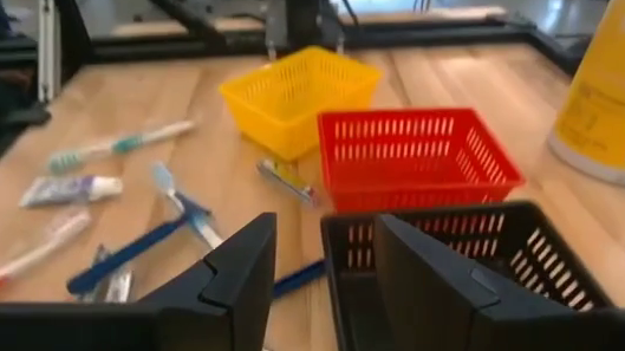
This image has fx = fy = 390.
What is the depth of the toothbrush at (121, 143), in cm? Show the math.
Real size ≈ 15.7 cm
Opposite edges: (49, 166), (193, 121)
Apparent size = √((193 - 49)² + (166 - 121)²) = 151 px
Distance from the camera = focal length · real size / apparent size = 390 · 15.7 / 151 = 40.5 cm
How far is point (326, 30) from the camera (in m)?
0.609
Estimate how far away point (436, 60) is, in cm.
58.3
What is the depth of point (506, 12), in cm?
68.0
